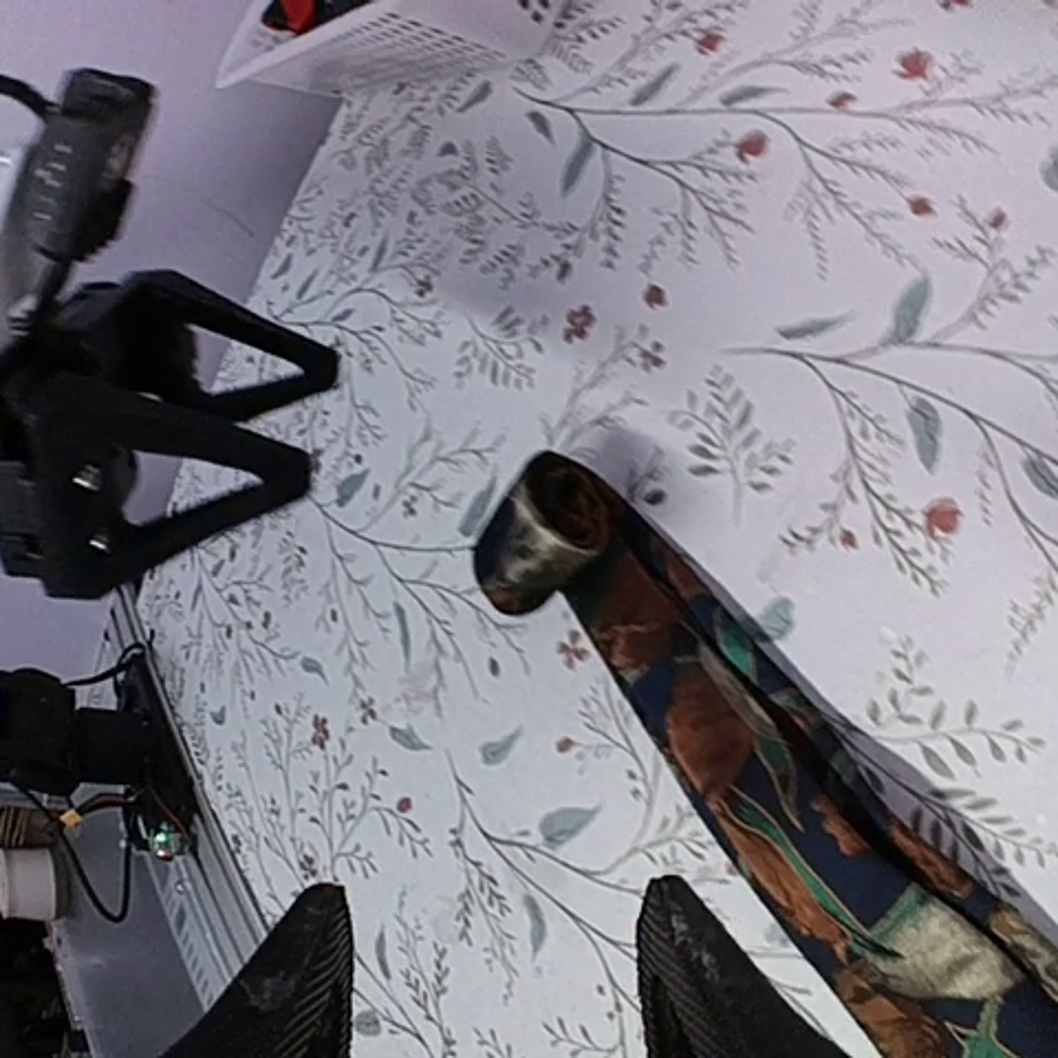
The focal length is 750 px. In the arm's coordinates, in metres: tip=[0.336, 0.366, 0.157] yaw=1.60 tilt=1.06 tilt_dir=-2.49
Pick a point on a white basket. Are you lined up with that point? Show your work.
White basket: pixel (384, 42)
Where the gripper would land if lowered vertically: (831, 825)
Gap right in the picture ≈ -0.142 m
Gap up in the picture ≈ 0.406 m
Picture right, in the arm's axes = (cos(yaw), sin(yaw)) = (cos(1.60), sin(1.60)) = (-0.029, 1.000)
Picture up, in the arm's axes = (-sin(yaw), cos(yaw)) = (-1.000, -0.029)
Move = gap right · picture right + gap up · picture up = -0.142 · (-0.029, 1.000) + 0.406 · (-1.000, -0.029) = (-0.402, -0.154) m
Goal = tip + move = (0.336, 0.366) + (-0.402, -0.154) = (-0.066, 0.212) m
Distance to move = √((-0.402)² + (-0.154)²) = 0.430 m
Lined up (within 0.02 m)? 0.430 ≥ 0.02, so no
